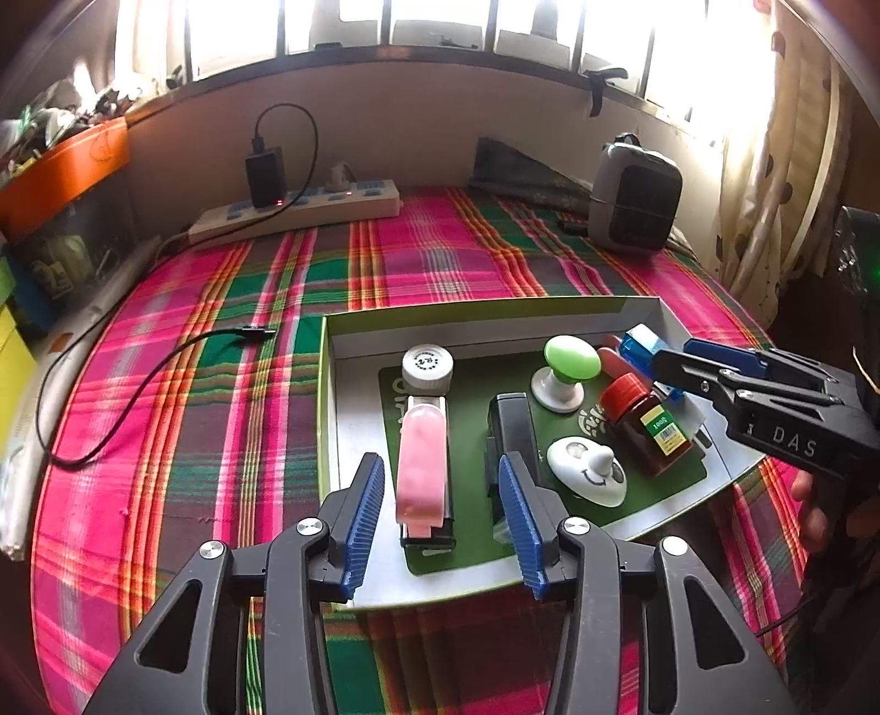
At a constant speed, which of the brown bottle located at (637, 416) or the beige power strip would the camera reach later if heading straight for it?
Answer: the beige power strip
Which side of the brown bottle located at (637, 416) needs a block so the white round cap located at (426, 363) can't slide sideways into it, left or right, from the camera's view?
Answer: left
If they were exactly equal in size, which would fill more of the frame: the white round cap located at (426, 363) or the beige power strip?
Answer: the white round cap
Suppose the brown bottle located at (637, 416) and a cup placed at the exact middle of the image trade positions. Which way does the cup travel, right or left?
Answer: right
